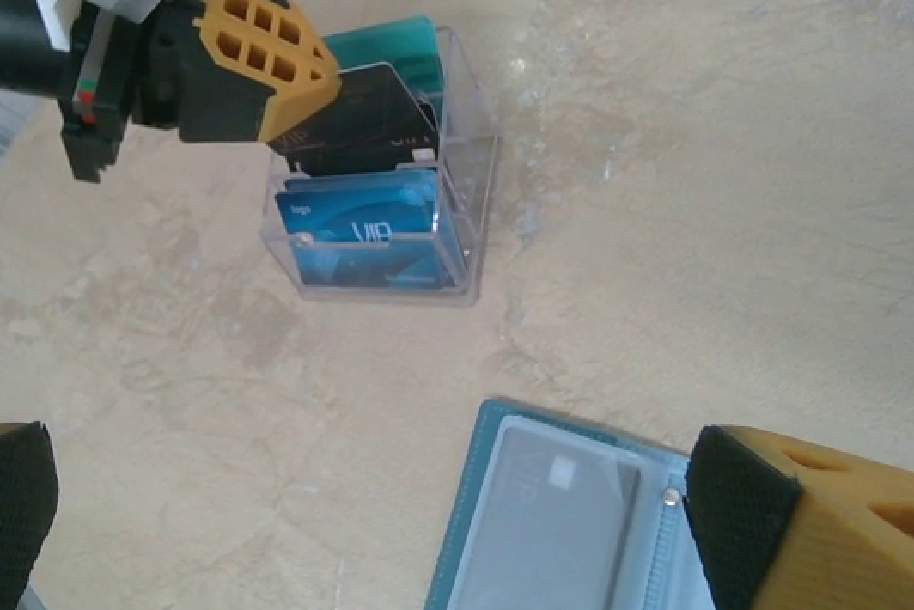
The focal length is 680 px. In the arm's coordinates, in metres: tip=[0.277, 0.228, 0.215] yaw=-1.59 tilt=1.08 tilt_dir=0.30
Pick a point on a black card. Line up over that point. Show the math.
Black card: at (363, 121)
Where the gripper would land: (645, 550)
Gap right in the picture ≈ -0.073 m
Gap up in the picture ≈ 0.170 m
Picture right, in the arm's axes = (cos(yaw), sin(yaw)) = (cos(-1.59), sin(-1.59)) = (-0.019, -1.000)
Picture up, in the arm's axes = (-sin(yaw), cos(yaw)) = (1.000, -0.019)
Move = gap right × picture right + gap up × picture up = -0.073 × (-0.019, -1.000) + 0.170 × (1.000, -0.019) = (0.171, 0.070) m
New position = tip + move = (0.277, 0.228) + (0.171, 0.070) = (0.448, 0.298) m
Distance to move = √(0.171² + 0.070²) = 0.185 m
Already lined up (within 0.02 m)? 0.185 ≥ 0.02, so no
